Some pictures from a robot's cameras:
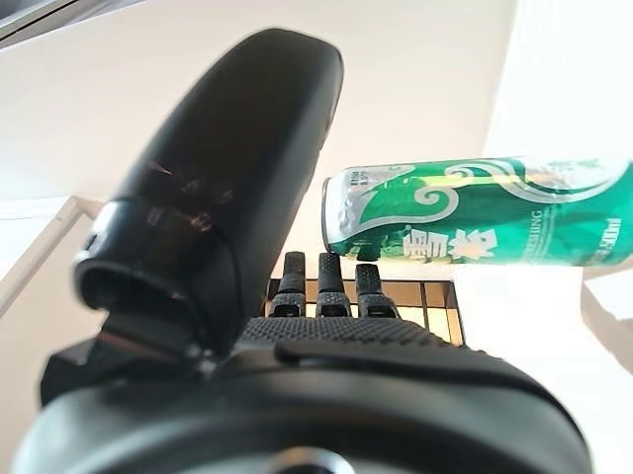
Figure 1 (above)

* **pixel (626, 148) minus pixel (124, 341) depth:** 9.5 centimeters
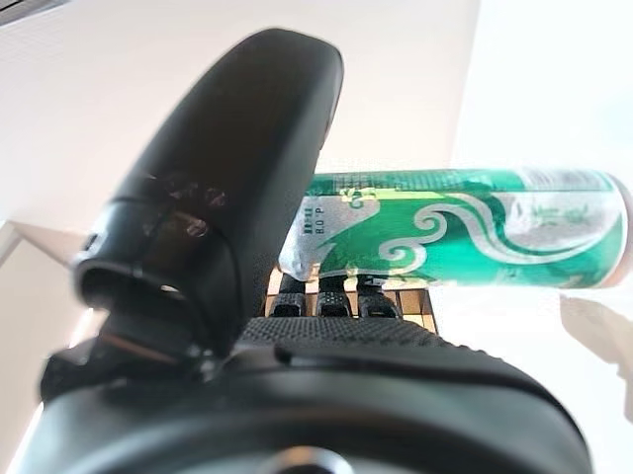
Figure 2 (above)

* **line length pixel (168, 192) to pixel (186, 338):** 2.6 centimeters
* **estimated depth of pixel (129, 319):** 5.3 centimeters
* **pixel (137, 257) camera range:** 4.9 centimeters
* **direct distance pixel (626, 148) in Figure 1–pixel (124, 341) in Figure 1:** 22.9 centimeters
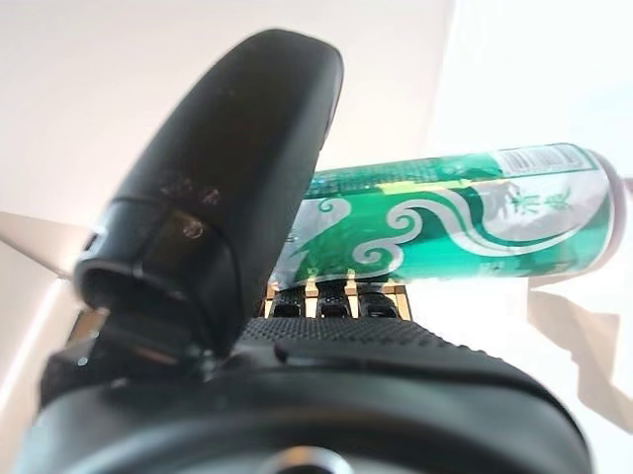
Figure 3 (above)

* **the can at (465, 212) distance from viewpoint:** 11.4 centimeters
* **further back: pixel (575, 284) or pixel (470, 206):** Pixel (575, 284)
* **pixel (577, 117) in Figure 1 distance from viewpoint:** 18.9 centimeters
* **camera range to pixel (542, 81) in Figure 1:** 23.0 centimeters
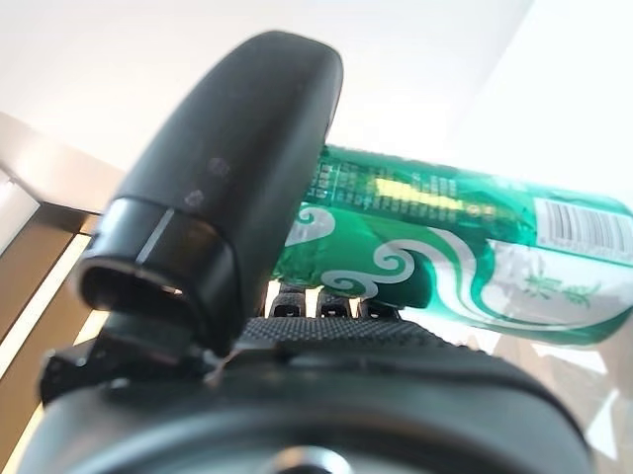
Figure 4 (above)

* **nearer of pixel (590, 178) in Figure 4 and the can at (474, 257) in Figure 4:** The can at (474, 257) in Figure 4
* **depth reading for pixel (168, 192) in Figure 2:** 5.3 centimeters
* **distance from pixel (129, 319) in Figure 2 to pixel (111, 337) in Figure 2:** 0.4 centimeters
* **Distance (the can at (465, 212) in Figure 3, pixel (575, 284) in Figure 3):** 8.5 centimeters
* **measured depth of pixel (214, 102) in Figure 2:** 6.3 centimeters
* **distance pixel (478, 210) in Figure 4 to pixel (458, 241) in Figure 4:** 1.3 centimeters
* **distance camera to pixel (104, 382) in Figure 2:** 5.2 centimeters
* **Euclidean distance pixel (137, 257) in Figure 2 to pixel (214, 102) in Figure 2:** 3.6 centimeters
